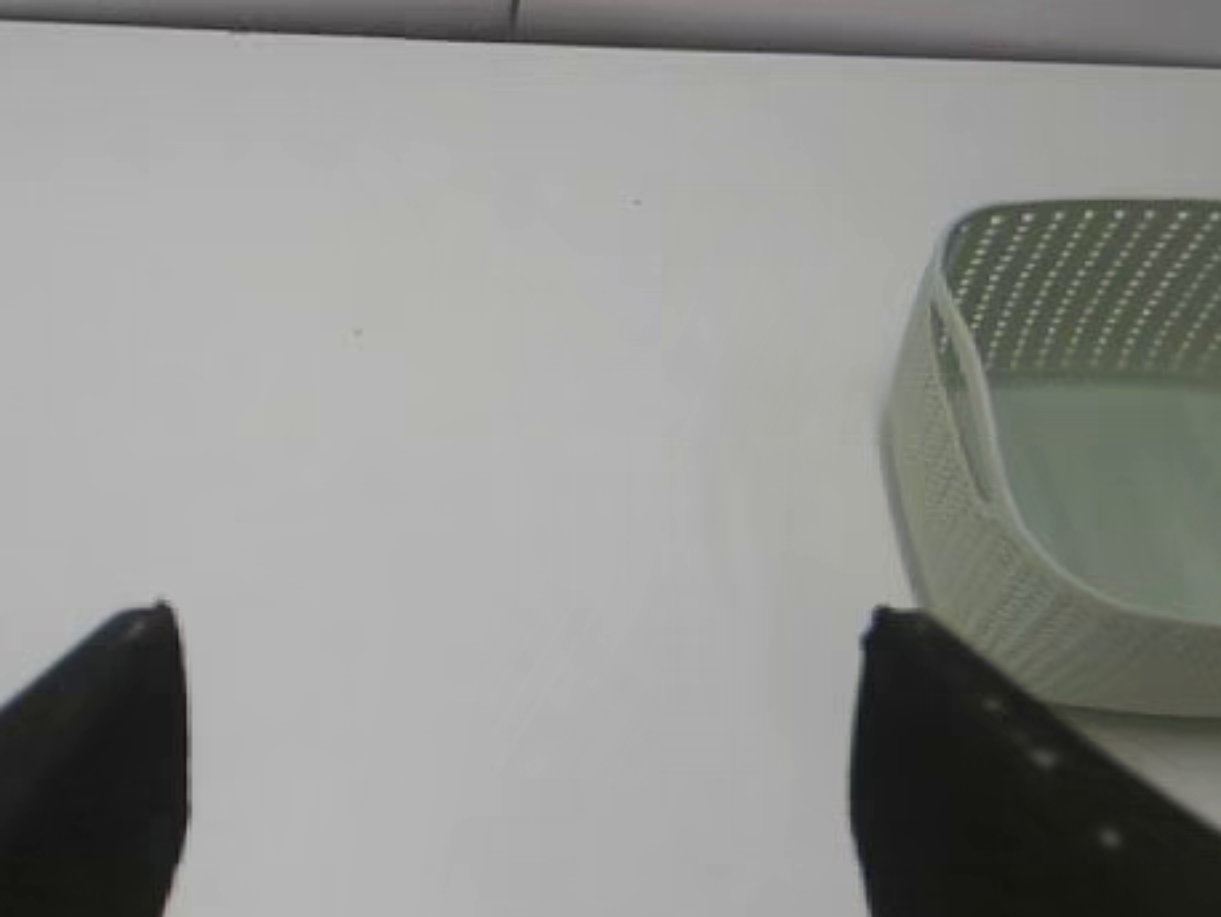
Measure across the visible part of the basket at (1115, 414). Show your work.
Actual size ≈ 17.6 cm
Edge pixels: (1115, 201), (1115, 707)
Apparent size = 707 - 201 = 506 px
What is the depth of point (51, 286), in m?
0.501
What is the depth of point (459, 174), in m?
0.557
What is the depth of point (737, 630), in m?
0.441
